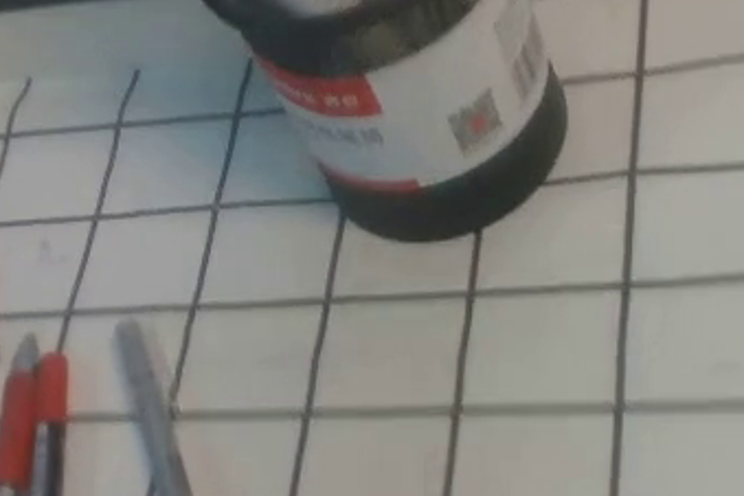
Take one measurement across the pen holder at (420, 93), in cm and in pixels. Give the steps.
Physical size ≈ 7.6 cm
Edges: (290, 118), (527, 3)
Size in pixels = √((527 - 290)² + (118 - 3)²) = 263 px
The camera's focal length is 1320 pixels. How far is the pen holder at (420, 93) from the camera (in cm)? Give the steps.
Distance = focal length × physical size / size in pixels = 1320 × 7.6 / 263 = 38.1 cm
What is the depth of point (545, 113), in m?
0.407
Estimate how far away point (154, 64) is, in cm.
50.2
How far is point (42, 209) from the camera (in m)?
0.485
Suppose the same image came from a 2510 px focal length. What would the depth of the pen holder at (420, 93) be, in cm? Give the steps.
Distance = focal length × physical size / size in pixels = 2510 × 7.6 / 263 = 72.5 cm
